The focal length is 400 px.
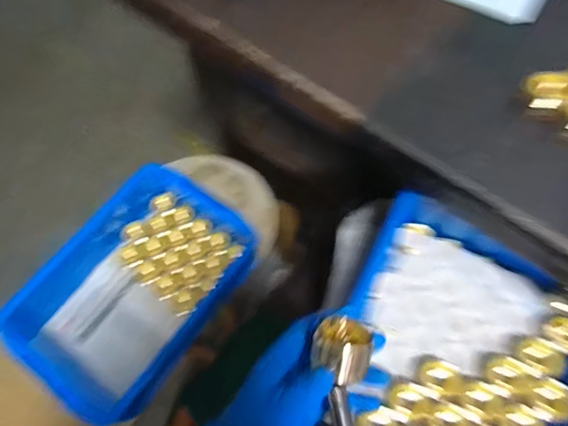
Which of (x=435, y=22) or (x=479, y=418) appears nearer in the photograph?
(x=479, y=418)

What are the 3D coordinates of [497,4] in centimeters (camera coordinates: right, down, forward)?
(26.6, -25.9, 51.7)

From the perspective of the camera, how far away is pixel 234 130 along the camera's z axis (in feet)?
2.591

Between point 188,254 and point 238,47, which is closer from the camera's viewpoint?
point 238,47

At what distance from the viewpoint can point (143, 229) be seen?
2.277ft

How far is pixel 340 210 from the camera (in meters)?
0.695

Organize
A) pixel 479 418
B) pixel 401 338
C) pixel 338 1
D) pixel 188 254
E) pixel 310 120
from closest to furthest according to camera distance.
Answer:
pixel 479 418
pixel 401 338
pixel 338 1
pixel 310 120
pixel 188 254

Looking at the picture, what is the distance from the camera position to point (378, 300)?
0.487 metres

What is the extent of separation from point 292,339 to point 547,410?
0.993 feet

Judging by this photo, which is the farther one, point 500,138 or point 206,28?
point 206,28

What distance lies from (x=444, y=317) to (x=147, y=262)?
47.1cm

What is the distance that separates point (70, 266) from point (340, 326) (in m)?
0.515

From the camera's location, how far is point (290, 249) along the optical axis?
2.920ft

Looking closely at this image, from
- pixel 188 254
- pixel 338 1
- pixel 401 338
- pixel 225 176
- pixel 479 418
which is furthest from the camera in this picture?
pixel 225 176

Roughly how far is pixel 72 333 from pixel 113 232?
0.585ft

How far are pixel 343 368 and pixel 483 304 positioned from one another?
0.963 ft

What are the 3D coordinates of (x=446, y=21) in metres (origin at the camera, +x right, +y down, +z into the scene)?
(0.194, -0.228, 0.493)

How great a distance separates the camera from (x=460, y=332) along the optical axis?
0.478m

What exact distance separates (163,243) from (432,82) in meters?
0.482

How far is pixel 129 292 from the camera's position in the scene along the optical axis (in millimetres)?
674

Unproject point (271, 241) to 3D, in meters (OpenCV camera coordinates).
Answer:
(-0.023, 0.052, 0.720)

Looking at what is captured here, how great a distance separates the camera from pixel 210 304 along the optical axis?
0.599 metres

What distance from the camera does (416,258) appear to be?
0.498m
